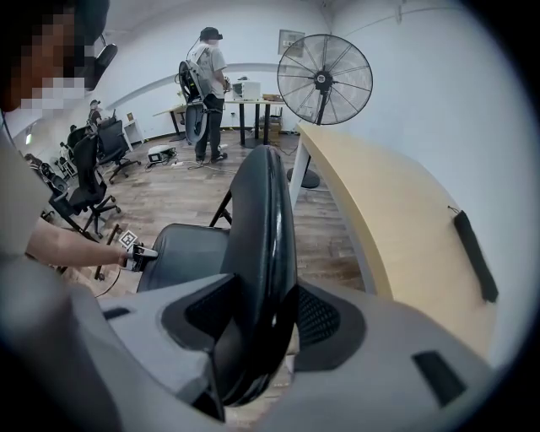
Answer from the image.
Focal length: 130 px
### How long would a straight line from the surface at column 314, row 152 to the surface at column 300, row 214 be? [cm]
Roughly 87.3 cm

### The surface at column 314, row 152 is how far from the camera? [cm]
Roughly 34.8 cm

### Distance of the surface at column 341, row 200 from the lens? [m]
Roughly 0.222 m

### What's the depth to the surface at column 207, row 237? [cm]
Roughly 52.0 cm

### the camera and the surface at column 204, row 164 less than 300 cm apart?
Yes

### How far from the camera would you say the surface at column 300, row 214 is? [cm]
Roughly 117.5 cm

